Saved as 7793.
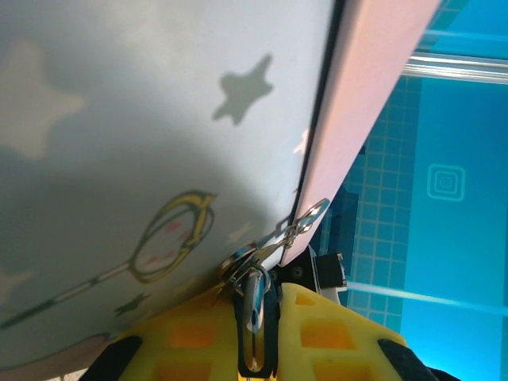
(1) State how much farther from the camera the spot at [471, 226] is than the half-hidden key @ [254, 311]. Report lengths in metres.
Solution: 0.572 m
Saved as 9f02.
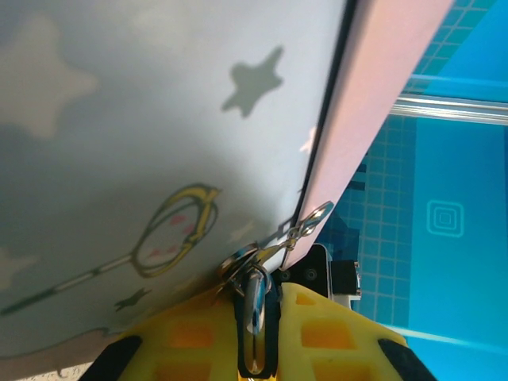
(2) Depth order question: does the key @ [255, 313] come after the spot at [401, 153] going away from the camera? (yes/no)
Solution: no
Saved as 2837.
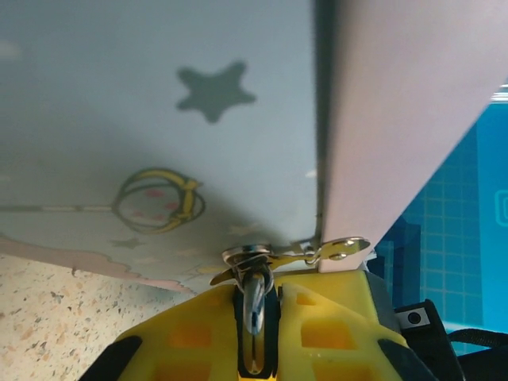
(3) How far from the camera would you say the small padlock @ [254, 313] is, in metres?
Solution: 0.067 m
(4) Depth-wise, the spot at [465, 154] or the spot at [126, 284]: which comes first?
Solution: the spot at [126, 284]
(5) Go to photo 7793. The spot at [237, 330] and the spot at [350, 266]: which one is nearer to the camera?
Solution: the spot at [237, 330]
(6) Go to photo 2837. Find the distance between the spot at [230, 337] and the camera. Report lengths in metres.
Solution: 0.064 m
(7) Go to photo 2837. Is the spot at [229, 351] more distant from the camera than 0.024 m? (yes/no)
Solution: yes
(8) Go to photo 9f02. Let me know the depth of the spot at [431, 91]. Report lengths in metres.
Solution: 0.688 m
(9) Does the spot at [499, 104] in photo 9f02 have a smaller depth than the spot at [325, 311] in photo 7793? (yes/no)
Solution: no
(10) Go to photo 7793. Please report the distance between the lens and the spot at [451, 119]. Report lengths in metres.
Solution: 0.673 m
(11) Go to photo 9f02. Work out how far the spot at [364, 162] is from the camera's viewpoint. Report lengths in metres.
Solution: 0.712 m
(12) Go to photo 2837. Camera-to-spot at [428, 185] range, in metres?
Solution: 0.668 m
